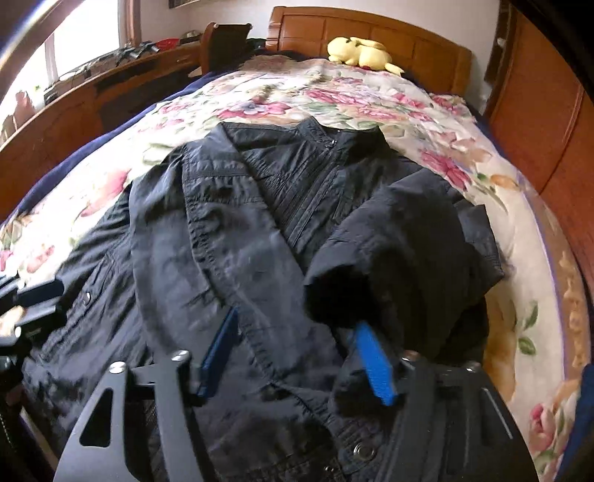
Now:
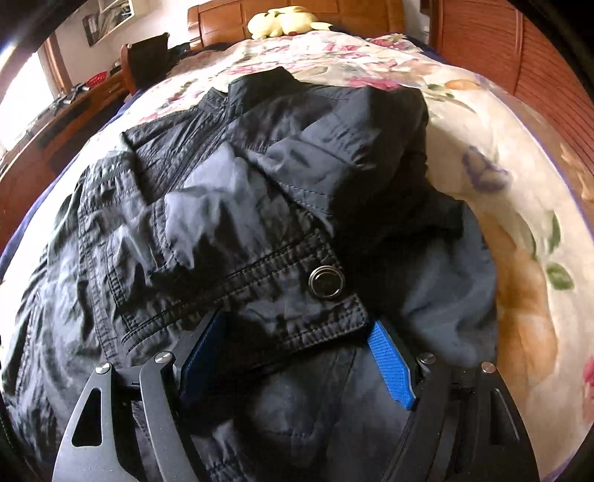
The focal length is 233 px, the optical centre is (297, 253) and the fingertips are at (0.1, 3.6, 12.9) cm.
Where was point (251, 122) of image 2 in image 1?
[358, 178]
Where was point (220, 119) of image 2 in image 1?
[326, 158]
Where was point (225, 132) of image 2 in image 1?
[336, 178]
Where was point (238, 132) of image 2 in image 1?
[348, 183]
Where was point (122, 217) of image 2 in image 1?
[244, 222]
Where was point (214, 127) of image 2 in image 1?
[321, 164]
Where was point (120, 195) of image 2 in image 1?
[239, 198]
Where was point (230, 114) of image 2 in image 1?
[336, 158]
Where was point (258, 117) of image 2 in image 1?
[362, 175]
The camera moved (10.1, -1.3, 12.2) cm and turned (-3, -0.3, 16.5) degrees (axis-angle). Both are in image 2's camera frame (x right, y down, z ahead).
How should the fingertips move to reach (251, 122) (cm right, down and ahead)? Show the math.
Match in image 1: (358, 178)
Lens distortion: too large to triangulate
Estimated depth ≈ 24.2 cm
Right of the camera ≈ -5.5 cm
Down from the camera ≈ -15.6 cm
From the fingertips = (right, down, depth) − fingertips = (-5.5, -15.6, 24.2) − (0.1, 3.6, 12.9) = (-5.6, -19.2, 11.3) cm
If I closed now, would that point be between the fingertips? no
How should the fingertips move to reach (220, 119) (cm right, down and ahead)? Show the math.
Match in image 1: (326, 158)
Lens distortion: too large to triangulate
Estimated depth ≈ 25.6 cm
Right of the camera ≈ -10.1 cm
Down from the camera ≈ -17.5 cm
From the fingertips = (right, down, depth) − fingertips = (-10.1, -17.5, 25.6) − (0.1, 3.6, 12.9) = (-10.2, -21.1, 12.7) cm
If I closed now, would that point be between the fingertips? no
